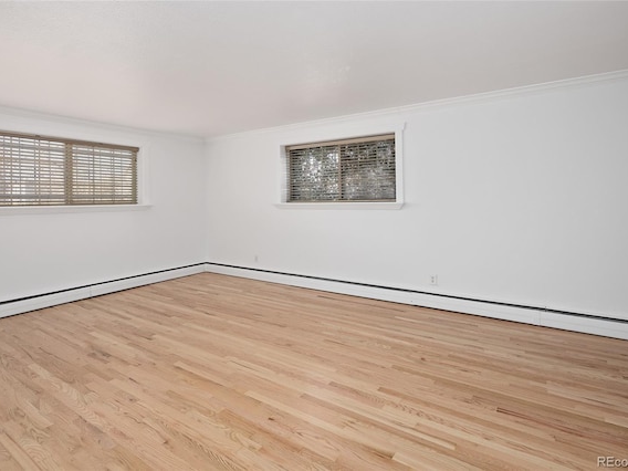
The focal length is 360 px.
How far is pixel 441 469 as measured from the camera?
1639 millimetres

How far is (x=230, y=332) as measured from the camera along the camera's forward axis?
3446 millimetres

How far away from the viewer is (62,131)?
451cm

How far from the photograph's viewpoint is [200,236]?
641 cm

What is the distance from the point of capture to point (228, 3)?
202 cm

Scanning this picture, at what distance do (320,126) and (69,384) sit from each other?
3.93 metres

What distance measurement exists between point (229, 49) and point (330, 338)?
2464 mm

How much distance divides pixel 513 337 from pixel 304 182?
3330 mm

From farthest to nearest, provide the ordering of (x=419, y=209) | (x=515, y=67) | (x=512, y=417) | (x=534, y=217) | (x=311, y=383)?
(x=419, y=209), (x=534, y=217), (x=515, y=67), (x=311, y=383), (x=512, y=417)

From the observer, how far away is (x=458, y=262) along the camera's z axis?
4018 mm

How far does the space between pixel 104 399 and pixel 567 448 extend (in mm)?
2584

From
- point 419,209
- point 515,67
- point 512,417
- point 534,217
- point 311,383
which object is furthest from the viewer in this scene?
point 419,209

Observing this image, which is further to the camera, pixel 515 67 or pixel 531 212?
pixel 531 212

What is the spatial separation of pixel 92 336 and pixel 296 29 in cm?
311

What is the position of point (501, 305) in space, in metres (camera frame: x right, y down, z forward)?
(1.93, 0.72, 3.74)

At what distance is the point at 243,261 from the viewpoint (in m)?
5.96

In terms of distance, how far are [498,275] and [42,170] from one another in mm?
5397

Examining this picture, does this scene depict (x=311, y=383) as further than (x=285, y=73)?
No

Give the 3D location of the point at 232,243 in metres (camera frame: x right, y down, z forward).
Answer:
(-1.36, 0.14, 6.10)

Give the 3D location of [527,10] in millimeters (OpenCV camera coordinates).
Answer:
(1261, -1325, 2138)

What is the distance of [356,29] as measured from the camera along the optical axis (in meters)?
2.32

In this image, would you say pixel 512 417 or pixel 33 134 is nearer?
pixel 512 417

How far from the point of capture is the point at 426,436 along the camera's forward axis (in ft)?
6.16
